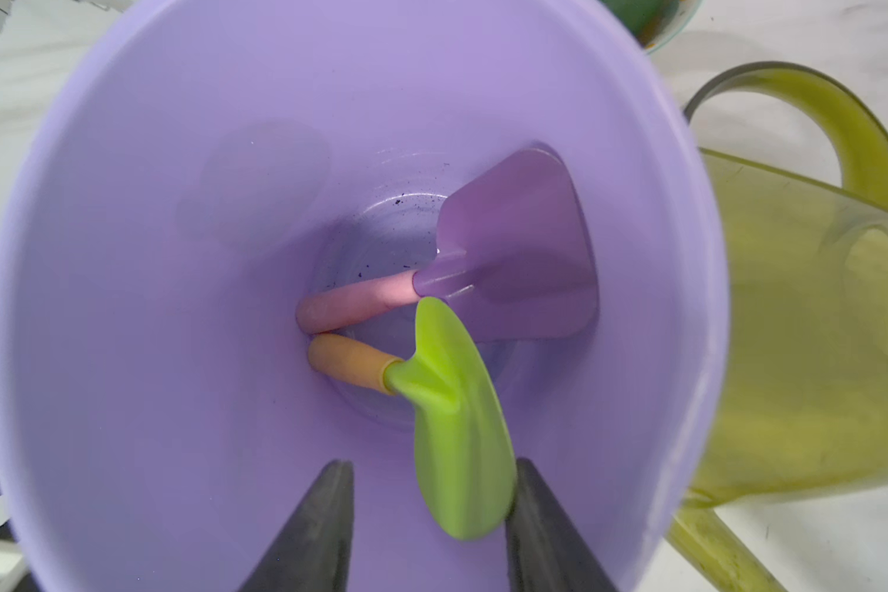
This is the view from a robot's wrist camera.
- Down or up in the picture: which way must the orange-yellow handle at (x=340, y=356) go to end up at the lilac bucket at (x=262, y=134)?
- Up.
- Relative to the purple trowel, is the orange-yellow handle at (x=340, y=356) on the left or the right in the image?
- Left.
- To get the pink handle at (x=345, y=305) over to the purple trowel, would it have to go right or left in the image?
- Right.
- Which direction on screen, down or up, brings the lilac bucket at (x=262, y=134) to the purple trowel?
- Down.
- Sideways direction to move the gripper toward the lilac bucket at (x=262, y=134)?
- Left.
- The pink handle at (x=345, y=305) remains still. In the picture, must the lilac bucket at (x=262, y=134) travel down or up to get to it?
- Down.
